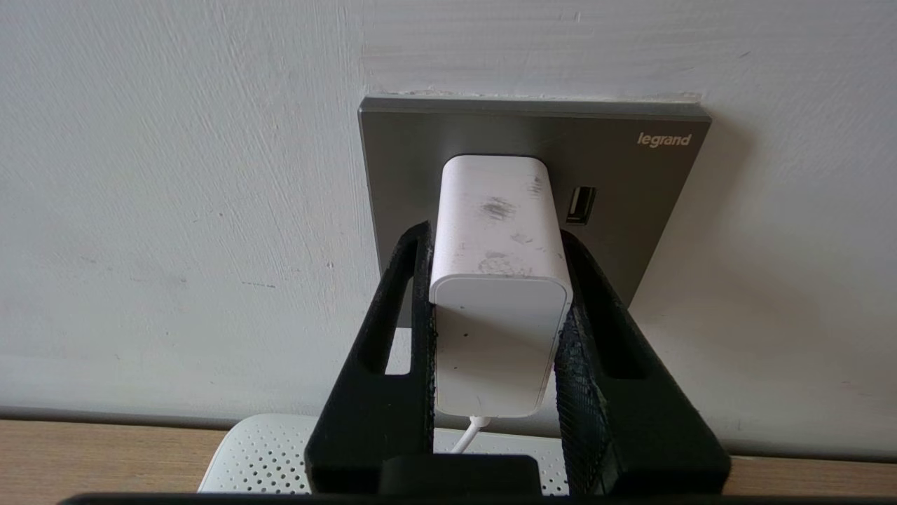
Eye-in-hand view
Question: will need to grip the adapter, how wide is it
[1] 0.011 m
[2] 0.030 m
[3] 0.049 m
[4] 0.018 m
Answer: [2] 0.030 m

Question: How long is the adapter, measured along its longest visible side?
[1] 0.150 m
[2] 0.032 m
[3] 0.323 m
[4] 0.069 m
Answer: [4] 0.069 m

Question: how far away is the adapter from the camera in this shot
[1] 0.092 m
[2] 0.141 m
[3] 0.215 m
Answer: [1] 0.092 m

